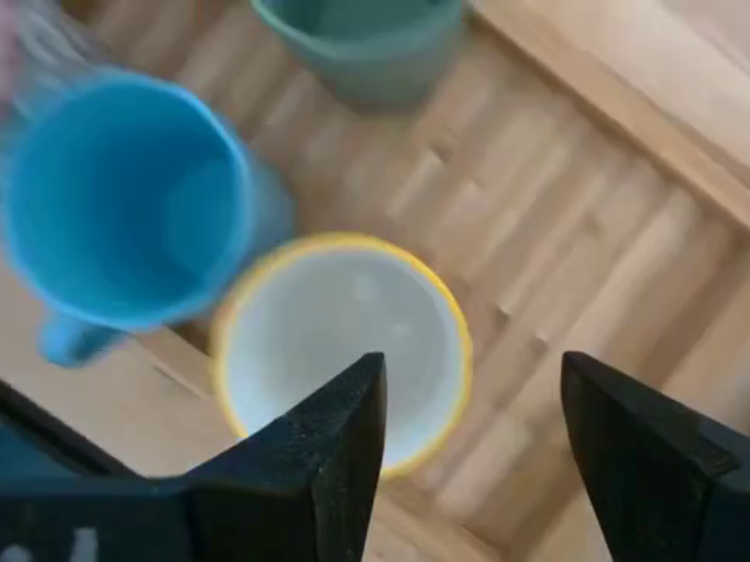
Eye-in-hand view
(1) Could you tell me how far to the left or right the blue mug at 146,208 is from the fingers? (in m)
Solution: 0.152 left
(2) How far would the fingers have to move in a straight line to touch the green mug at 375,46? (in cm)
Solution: 12.3
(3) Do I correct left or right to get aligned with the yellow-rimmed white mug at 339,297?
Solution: left
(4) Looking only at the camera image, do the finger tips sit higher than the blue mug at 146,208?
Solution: No
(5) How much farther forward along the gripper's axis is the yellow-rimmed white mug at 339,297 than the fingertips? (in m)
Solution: 0.066
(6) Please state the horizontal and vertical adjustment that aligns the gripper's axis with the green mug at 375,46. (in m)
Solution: 0.030 left and 0.071 up
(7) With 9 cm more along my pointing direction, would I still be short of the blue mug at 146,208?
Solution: Yes
